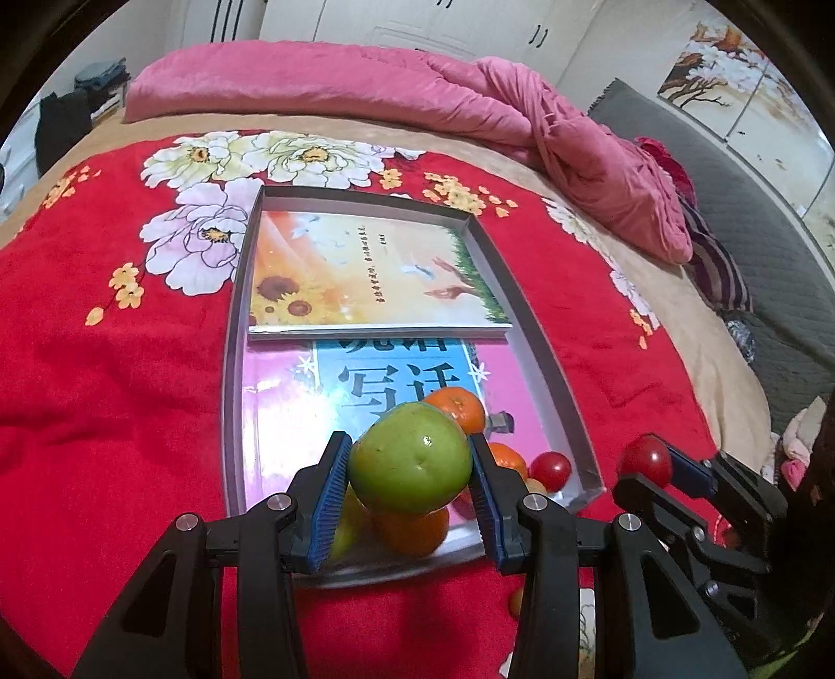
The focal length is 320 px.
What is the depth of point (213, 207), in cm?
23.8
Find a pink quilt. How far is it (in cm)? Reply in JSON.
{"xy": [497, 102], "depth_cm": 56.7}
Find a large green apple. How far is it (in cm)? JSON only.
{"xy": [410, 463], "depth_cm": 8.7}
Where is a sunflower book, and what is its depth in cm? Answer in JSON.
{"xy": [329, 274], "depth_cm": 23.6}
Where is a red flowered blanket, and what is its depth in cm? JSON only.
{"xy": [160, 227], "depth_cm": 20.4}
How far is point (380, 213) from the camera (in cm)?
29.7
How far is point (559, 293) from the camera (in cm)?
33.5
